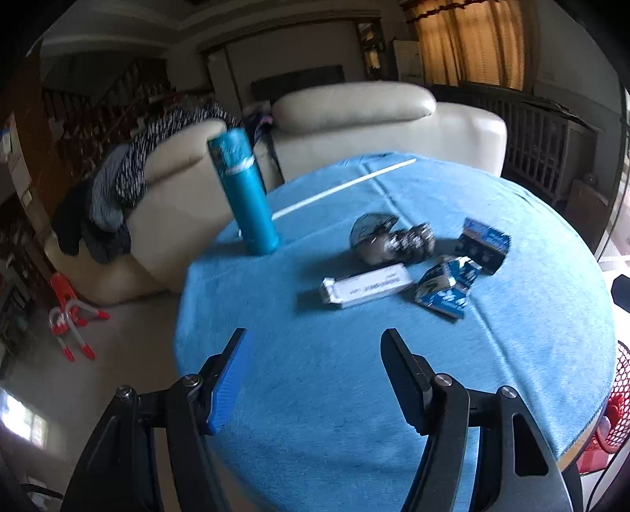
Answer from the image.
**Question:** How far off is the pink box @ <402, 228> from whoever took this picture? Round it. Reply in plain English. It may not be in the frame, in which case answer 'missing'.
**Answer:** missing

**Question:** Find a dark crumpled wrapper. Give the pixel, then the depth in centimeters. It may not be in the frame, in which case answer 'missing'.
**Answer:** <390, 238>, 32cm

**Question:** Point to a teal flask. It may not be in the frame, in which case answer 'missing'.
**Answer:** <244, 193>

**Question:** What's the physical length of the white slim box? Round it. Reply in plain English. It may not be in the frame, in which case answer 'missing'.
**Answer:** The overall length of the white slim box works out to 13cm.

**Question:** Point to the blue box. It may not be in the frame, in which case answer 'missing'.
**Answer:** <483, 245>

